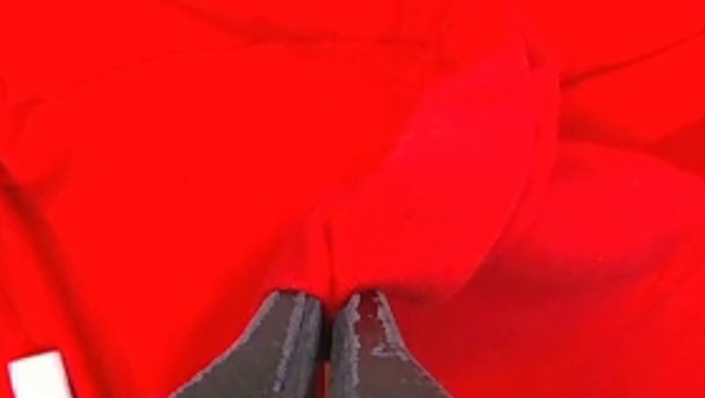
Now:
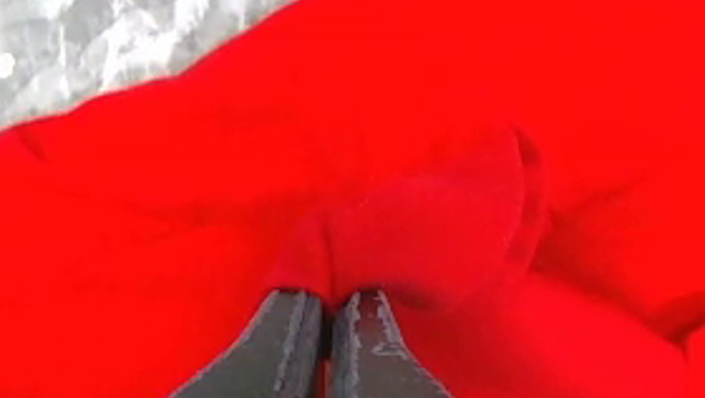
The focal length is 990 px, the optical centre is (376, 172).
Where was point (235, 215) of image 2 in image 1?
[287, 38]
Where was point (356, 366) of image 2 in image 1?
on the gripper
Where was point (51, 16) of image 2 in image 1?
out of view
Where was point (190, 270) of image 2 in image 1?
[245, 77]
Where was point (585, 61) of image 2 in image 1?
out of view
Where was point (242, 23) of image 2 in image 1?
out of view
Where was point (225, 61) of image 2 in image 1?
out of view
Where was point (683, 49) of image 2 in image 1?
out of view
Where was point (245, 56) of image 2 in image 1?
out of view
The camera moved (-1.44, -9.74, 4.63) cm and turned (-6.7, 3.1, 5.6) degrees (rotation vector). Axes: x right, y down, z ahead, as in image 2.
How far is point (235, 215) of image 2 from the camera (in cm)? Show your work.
In image 1: (287, 38)
Lens distortion: small
With the camera's turn undone = (287, 38) rotated by (6.7, -3.1, -5.6) degrees = (211, -71)
Shift in y = -71 - 215 = -286 px
Pixels from centre = -71 - 172 = -243 px
Depth = (focal length * move down - pixels from centre * move ahead) / shift = (990 * (-9.74) - (-243) * 4.63) / (-286) = (-9642.6 - (-1125.09)) / (-286) = -8517.51 / (-286) = 29.8 cm
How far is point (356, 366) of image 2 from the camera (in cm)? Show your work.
In image 1: it moves with the camera, so can't triangulate
Depth ~ 10.2 cm
